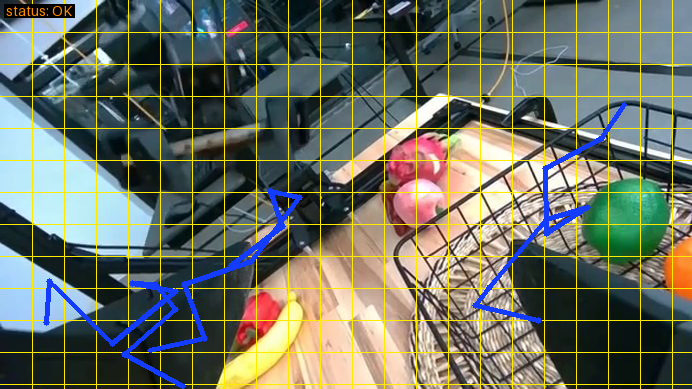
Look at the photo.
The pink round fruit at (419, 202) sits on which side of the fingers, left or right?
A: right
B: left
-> A
